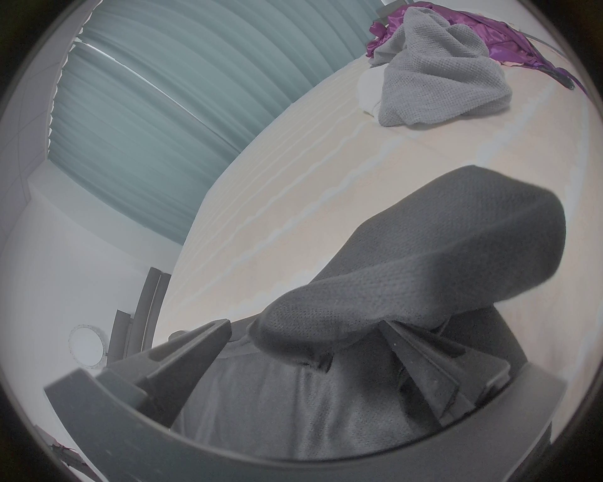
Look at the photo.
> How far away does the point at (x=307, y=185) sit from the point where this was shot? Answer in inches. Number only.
8
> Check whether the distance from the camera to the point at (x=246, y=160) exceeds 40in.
No
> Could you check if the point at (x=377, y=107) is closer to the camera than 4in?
No
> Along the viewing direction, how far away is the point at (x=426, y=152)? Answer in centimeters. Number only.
11
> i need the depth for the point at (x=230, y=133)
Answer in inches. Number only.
44
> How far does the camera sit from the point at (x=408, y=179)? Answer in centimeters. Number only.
11
